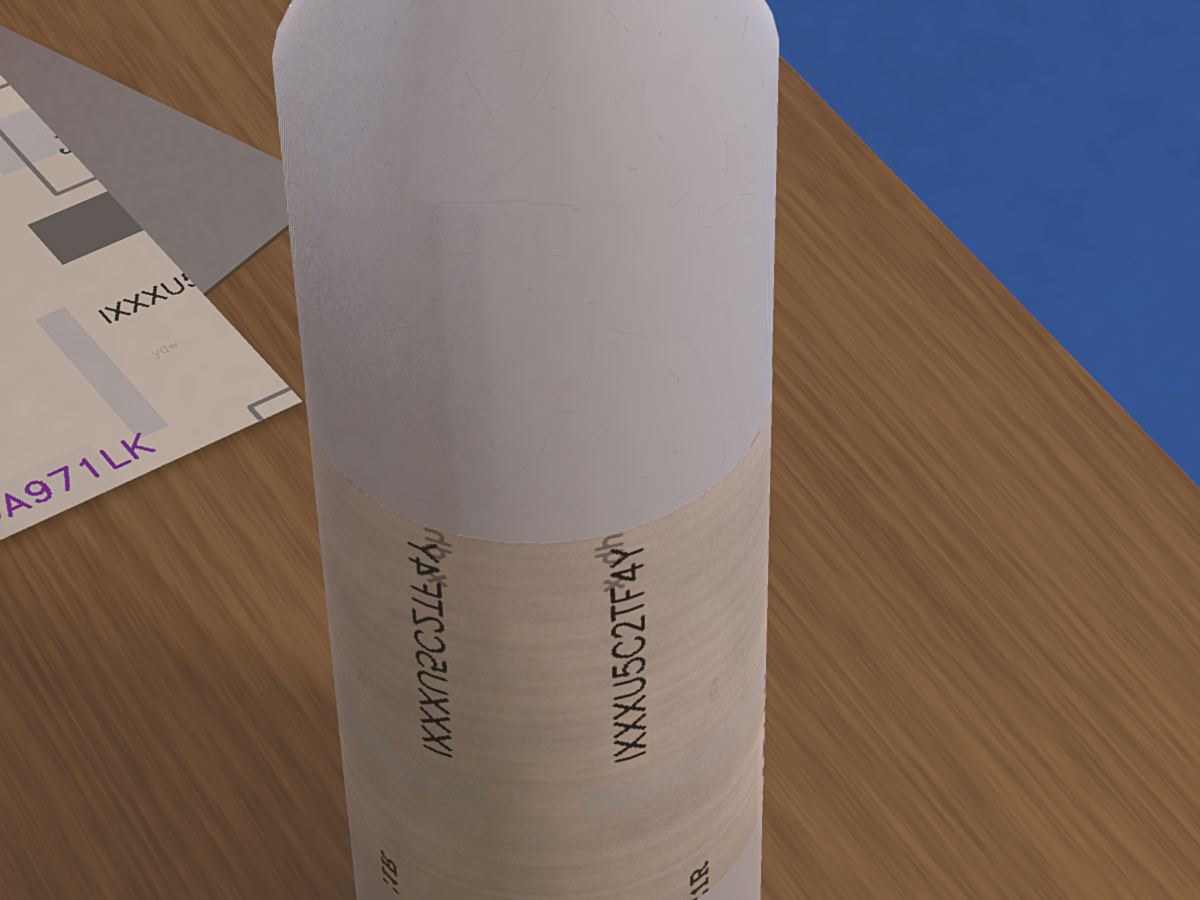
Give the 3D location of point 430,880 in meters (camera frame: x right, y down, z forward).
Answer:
(-0.034, 0.087, 0.718)

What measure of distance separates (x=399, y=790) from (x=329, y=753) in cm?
10.9

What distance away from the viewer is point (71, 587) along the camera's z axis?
852 mm

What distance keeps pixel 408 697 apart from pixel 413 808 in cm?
3.3

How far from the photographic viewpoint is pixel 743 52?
604 mm

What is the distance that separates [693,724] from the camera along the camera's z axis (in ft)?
2.27

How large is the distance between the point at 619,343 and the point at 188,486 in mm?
285

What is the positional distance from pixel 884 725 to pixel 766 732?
0.089 ft

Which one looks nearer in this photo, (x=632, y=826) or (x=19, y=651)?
(x=632, y=826)

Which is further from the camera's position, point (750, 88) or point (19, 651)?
point (19, 651)

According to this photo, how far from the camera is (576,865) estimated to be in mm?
704

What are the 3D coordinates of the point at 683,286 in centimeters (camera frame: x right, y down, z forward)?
(1.4, -2.8, 61.1)

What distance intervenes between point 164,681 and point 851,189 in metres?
0.24

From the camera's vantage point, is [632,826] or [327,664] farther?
[327,664]

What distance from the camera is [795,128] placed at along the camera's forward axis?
97.3 cm

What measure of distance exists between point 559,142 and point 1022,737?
275mm

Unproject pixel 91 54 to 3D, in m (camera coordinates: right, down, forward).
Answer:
(-0.143, -0.111, 1.003)

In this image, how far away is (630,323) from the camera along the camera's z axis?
610 mm

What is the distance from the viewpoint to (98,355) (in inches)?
35.78

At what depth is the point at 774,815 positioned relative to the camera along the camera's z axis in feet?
2.61

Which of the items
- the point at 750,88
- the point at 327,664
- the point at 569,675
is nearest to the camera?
the point at 750,88

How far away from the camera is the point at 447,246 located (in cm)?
59.6

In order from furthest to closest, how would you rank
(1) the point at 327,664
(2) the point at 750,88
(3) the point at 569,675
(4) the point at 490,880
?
1. (1) the point at 327,664
2. (4) the point at 490,880
3. (3) the point at 569,675
4. (2) the point at 750,88
